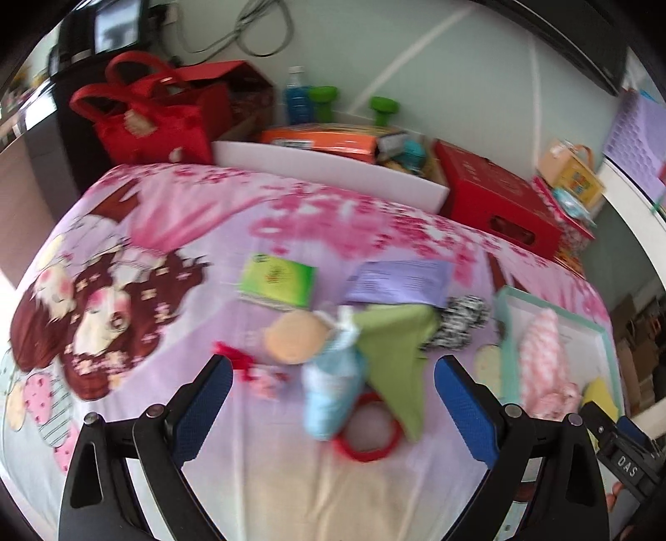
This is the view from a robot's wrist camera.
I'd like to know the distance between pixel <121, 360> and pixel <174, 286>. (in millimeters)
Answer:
93
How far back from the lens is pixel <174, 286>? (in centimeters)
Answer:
22.2
